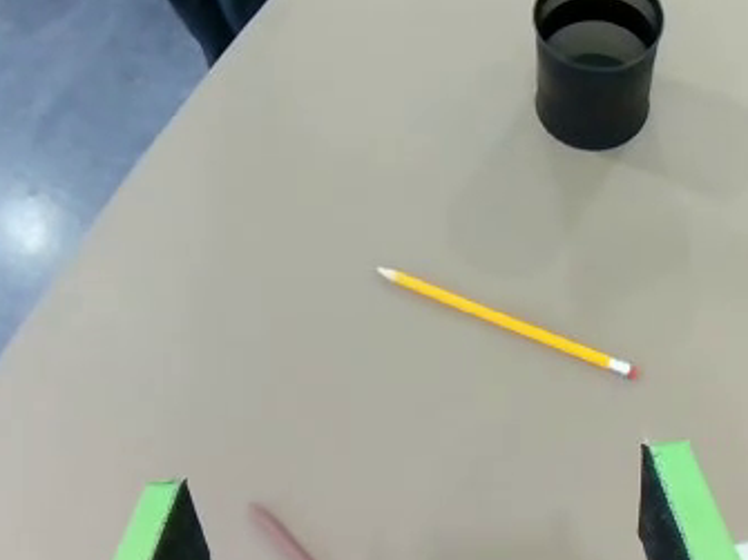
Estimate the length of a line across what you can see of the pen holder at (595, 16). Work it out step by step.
Physical size ~ 7.1 cm
Edges: (539, 58), (653, 58)
Apparent size = 653 - 539 = 114 px
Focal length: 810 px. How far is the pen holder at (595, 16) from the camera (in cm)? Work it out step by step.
Distance = focal length * physical size / apparent size = 810 * 7.1 / 114 = 50.4 cm
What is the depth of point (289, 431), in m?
0.519
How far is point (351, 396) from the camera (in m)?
0.522
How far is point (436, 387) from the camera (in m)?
0.515
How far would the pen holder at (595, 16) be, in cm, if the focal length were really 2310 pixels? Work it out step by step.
Distance = focal length * physical size / apparent size = 2310 * 7.1 / 114 = 143.9 cm
